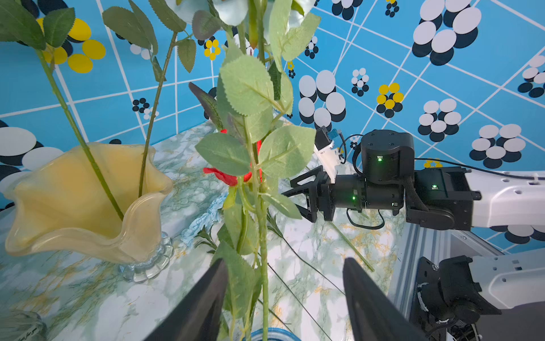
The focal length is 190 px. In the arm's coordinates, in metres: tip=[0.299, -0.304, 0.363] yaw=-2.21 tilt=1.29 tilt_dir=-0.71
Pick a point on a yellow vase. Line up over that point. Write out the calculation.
Yellow vase: at (67, 217)
Spot straight below the gripper: (255, 311)
Offset right in the picture ~ -0.228 m
Offset up in the picture ~ 0.089 m
Picture right, in the arm's axes = (cos(yaw), sin(yaw)) = (cos(-2.21), sin(-2.21)) = (-0.597, -0.803)
Picture up, in the arm's axes = (-sin(yaw), cos(yaw)) = (0.803, -0.597)
Move = offset right * picture right + offset up * picture up = -0.228 * (-0.597, -0.803) + 0.089 * (0.803, -0.597) = (0.208, 0.130) m
Goal = tip + move = (0.299, -0.304) + (0.208, 0.130) = (0.507, -0.174) m
Length of the move = sqrt(0.208**2 + 0.130**2) = 0.245 m
Lined up before the move (within 0.02 m)? 0.245 >= 0.02, so no
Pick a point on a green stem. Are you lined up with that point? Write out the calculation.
Green stem: at (114, 204)
Spot straight below the gripper: (255, 311)
Offset right in the picture ~ -0.210 m
Offset up in the picture ~ 0.130 m
Picture right, in the arm's axes = (cos(yaw), sin(yaw)) = (cos(-2.21), sin(-2.21)) = (-0.597, -0.803)
Picture up, in the arm's axes = (-sin(yaw), cos(yaw)) = (0.803, -0.597)
Move = offset right * picture right + offset up * picture up = -0.210 * (-0.597, -0.803) + 0.130 * (0.803, -0.597) = (0.230, 0.091) m
Goal = tip + move = (0.299, -0.304) + (0.230, 0.091) = (0.529, -0.213) m
Length of the move = sqrt(0.230**2 + 0.091**2) = 0.247 m
Lined up (within 0.02 m)? 0.247 >= 0.02, so no
